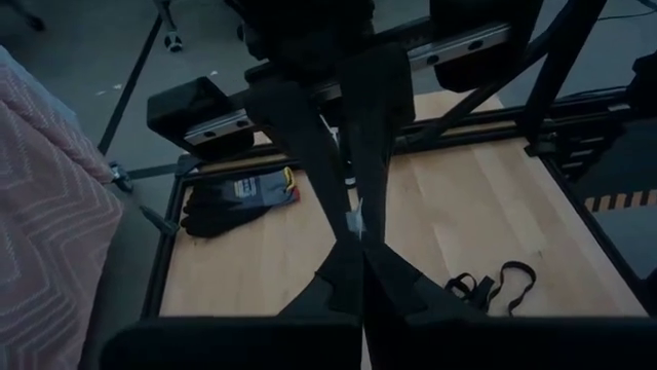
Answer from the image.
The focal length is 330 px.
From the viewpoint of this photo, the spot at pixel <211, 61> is 244.9 centimetres away.
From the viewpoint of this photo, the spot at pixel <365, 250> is 8.9 centimetres away.
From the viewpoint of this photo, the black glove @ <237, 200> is 64.0 centimetres away.
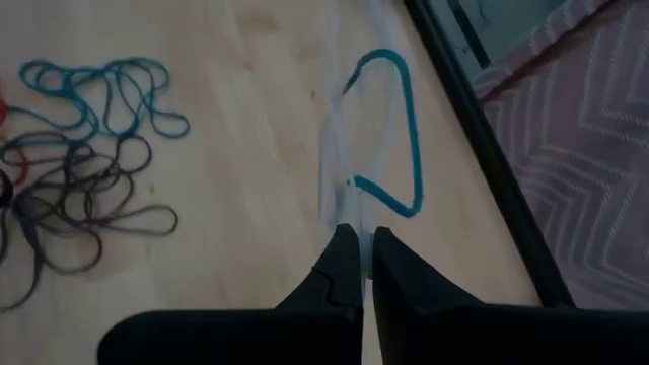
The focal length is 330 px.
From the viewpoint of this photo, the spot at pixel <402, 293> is 6.2 centimetres away.
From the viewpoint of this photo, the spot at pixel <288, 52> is 34.4 centimetres away.
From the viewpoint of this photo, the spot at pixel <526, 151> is 95.8 centimetres away.
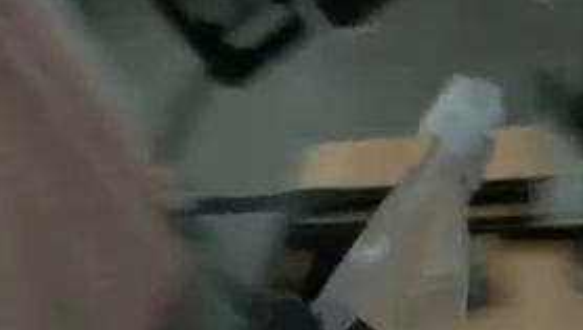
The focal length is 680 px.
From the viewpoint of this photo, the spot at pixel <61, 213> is 132.1 centimetres away.
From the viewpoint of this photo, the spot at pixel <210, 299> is 170.1 centimetres away.
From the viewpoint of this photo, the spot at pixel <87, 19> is 359.0 centimetres away.
